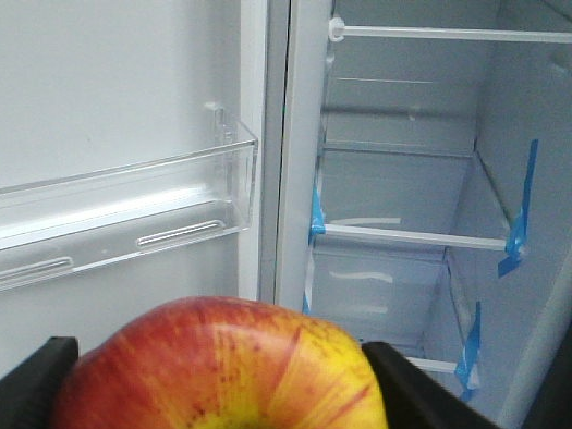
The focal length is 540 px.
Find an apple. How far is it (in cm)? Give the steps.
Pixel: (224, 408)
Opposite edges: (53, 409), (382, 409)
Span in the image = 382 - 53 = 329 px
Actual span ~ 5.8 cm
Depth = focal length * actual span / span in the image = 540 * 5.8 / 329 = 9.5 cm
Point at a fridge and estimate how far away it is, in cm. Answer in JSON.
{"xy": [352, 163], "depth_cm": 109.2}
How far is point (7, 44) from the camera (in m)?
0.401
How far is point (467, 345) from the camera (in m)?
0.915
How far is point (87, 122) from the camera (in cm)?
45.3
